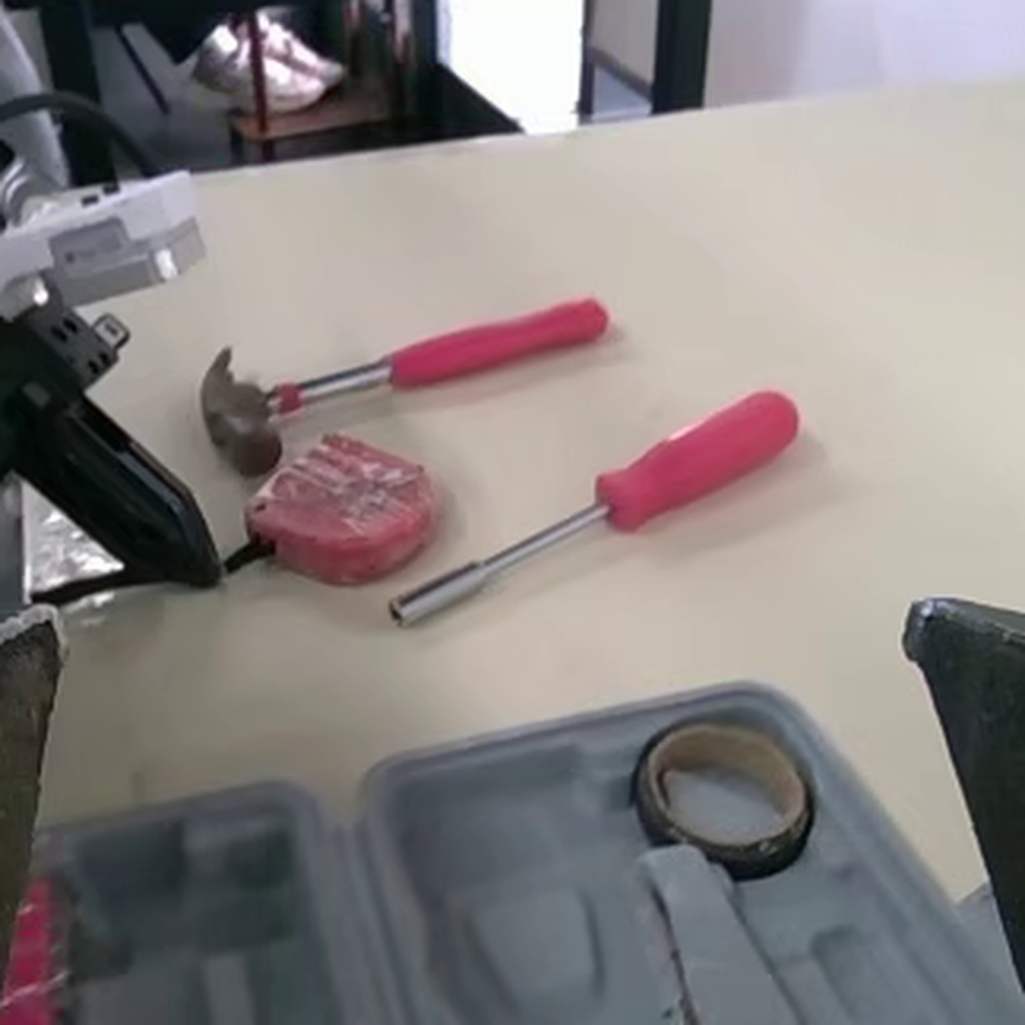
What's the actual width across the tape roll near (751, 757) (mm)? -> 43mm
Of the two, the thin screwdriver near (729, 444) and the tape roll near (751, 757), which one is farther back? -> The thin screwdriver
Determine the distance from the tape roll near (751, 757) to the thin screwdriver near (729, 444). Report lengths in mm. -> 146mm
